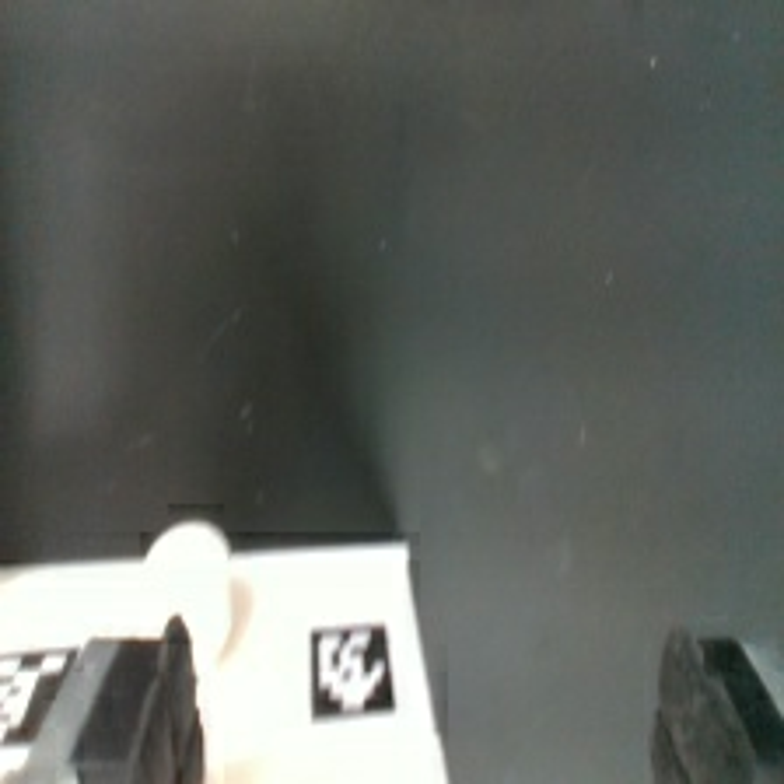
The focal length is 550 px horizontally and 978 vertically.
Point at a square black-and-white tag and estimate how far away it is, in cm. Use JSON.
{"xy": [351, 666], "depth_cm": 13.6}
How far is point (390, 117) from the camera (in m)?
0.139
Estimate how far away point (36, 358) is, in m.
0.139
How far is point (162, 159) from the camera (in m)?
0.134
